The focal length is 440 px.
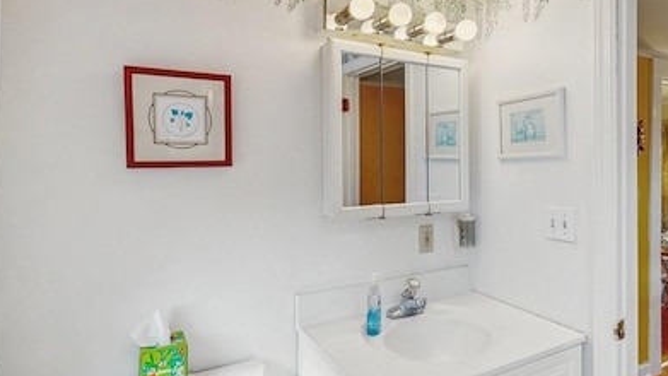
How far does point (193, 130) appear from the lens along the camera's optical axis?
143cm

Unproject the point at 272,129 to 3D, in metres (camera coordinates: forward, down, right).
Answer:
(1.56, -0.21, -0.21)

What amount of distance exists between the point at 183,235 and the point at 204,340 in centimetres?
35

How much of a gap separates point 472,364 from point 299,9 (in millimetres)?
1298

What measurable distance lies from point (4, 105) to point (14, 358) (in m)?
0.68

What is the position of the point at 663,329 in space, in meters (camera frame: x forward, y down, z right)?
(3.60, 1.20, 2.83)

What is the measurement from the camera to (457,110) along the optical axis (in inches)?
71.1

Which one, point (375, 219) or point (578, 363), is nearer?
point (578, 363)

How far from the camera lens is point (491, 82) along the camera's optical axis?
1771 mm

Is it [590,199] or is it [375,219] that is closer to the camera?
[590,199]

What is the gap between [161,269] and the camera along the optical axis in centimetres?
143

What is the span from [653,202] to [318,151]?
235 cm

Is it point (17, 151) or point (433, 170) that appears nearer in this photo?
point (17, 151)

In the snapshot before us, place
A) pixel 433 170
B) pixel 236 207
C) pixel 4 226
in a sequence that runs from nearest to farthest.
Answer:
1. pixel 4 226
2. pixel 236 207
3. pixel 433 170

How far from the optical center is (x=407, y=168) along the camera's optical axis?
1743mm

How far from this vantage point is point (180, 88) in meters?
1.41

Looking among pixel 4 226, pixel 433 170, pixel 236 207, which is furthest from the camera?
pixel 433 170

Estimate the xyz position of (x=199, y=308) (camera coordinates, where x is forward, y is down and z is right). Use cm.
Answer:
(148, 38, -42)

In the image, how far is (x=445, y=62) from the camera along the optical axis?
1.77 meters

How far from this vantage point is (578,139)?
141cm

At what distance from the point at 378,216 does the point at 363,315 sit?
38 centimetres

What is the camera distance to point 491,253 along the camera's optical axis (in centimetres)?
182

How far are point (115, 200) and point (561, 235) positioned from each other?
1.45m
